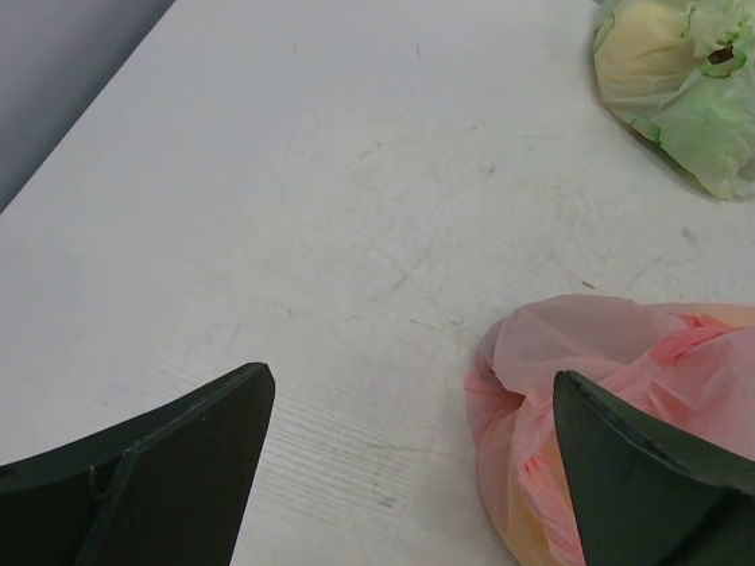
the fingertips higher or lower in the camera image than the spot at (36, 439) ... higher
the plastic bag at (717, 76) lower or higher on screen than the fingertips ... higher
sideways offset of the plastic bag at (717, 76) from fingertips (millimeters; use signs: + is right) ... +244
